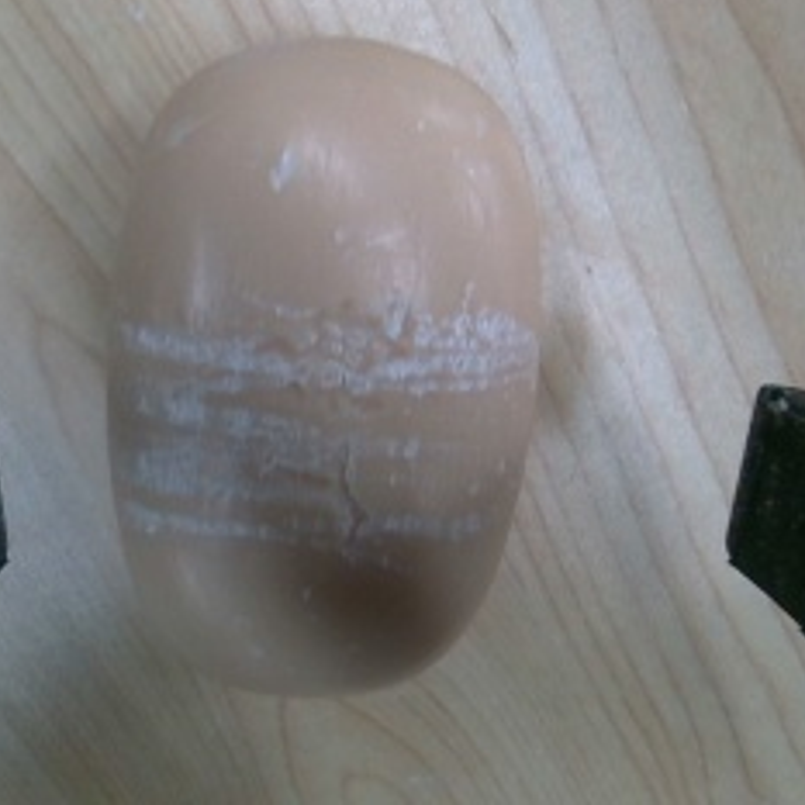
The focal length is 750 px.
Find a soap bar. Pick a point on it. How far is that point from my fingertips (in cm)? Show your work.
Where the fingertips would meet: pixel (383, 433), depth: about 11.2 cm
Soap bar: pixel (323, 392), depth: about 9.1 cm
Forward = object depth - fingertip depth = 9.1 - 11.2 = -2.1 cm
Right of the fingertips: about -0.9 cm
Down from the fingertips: about -0.6 cm
Straight-line distance = sqrt(forward^2 + right^2 + down^2) = sqrt((-2.1)^2 + (-0.9)^2 + (-0.6)^2) = 2.4 cm
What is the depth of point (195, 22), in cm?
10.5
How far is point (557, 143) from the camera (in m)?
0.111
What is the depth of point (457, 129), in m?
0.090
